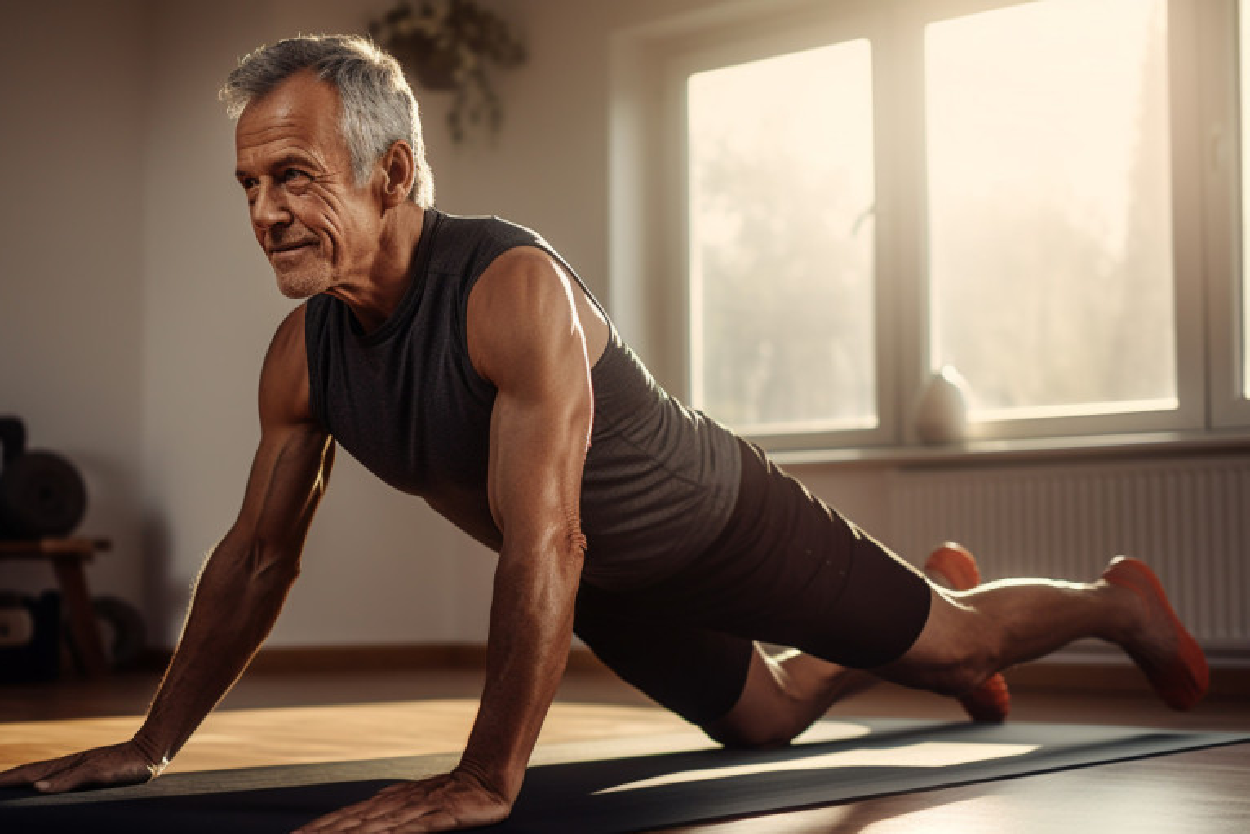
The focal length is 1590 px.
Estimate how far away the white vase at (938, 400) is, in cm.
398.6
